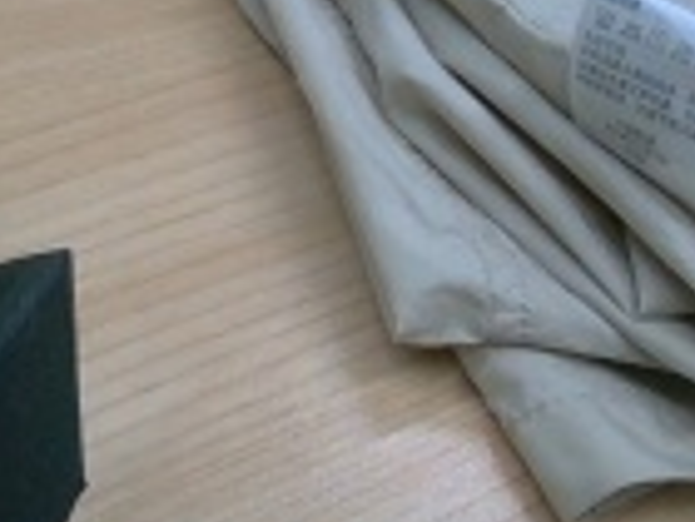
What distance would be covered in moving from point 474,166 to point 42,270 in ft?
0.333

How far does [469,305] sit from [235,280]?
0.137 ft

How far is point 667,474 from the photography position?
0.454 ft

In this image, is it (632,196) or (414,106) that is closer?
(632,196)

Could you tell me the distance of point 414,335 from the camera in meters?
0.155

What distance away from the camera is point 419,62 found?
177 millimetres

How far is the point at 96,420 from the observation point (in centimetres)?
15.3

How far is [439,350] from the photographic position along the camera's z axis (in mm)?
167

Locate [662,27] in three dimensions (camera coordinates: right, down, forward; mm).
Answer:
(41, -31, 142)

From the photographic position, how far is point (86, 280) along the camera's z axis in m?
0.174

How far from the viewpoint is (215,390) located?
0.519ft

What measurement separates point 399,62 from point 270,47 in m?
0.054

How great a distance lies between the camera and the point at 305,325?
169mm

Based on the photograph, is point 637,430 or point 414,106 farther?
point 414,106

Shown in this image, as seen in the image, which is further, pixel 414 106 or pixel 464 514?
pixel 414 106

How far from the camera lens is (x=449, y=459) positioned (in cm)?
15.2

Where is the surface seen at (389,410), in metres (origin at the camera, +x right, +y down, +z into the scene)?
(0.006, 0.022, 0.158)

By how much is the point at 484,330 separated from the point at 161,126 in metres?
0.083

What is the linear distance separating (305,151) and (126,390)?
64 millimetres

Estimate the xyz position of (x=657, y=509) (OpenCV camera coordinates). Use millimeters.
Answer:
(42, 34, 147)
